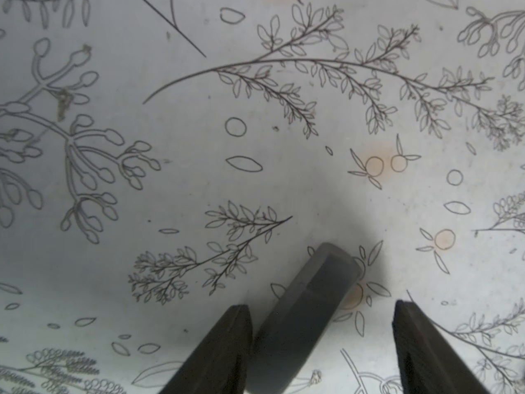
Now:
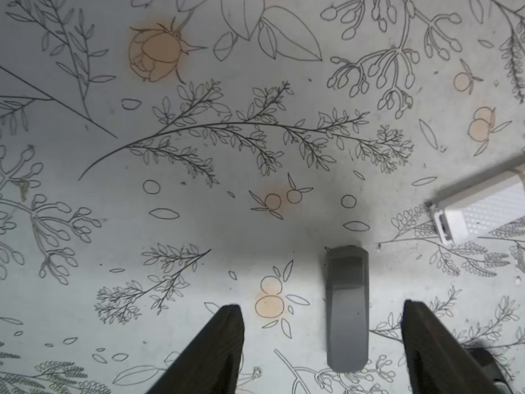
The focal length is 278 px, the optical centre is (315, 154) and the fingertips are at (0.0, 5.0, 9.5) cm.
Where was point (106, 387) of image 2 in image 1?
[122, 388]
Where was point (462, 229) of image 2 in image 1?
out of view
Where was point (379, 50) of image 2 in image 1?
[516, 9]
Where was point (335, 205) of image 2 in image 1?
[440, 180]
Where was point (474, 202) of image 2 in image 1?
out of view
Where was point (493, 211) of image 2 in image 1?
out of view
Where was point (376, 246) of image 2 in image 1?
[473, 234]
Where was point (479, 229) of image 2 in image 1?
out of view
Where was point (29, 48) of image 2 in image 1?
out of view
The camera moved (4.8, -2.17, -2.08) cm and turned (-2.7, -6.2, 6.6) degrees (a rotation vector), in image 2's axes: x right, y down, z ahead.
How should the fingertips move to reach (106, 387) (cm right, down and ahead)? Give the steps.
In image 1: (122, 388)
Lens distortion: small
With the camera's turn undone = (122, 388) rotated by (2.7, 6.2, -6.6) degrees = (194, 371)
Shift in x = 194 - 106 = 88 px
Pixels from centre = 194 - 315 = -121 px
Depth = (focal length * move right - pixels from centre * move ahead) / shift = (278 * 4.8 - (-121) * (-2.08)) / 88 = (1334.4 - 251.68) / 88 = 1082.72 / 88 = 12.3 cm
Right of the camera: about -9.3 cm
Down from the camera: about 9.7 cm
Offset = (right, down, depth) - fingertips = (-9.3, 9.7, 12.3) - (0.0, 5.0, 9.5) = (-9.3, 4.7, 2.8) cm
Between the fingers? no
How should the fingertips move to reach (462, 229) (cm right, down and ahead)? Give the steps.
In image 1: out of view, so can't triangulate
Depth by eye: about 11.4 cm
Right of the camera: about 6.1 cm
Down from the camera: about 2.9 cm
Offset = (right, down, depth) - fingertips = (6.1, 2.9, 11.4) - (0.0, 5.0, 9.5) = (6.1, -2.1, 1.9) cm
Between the fingers? no
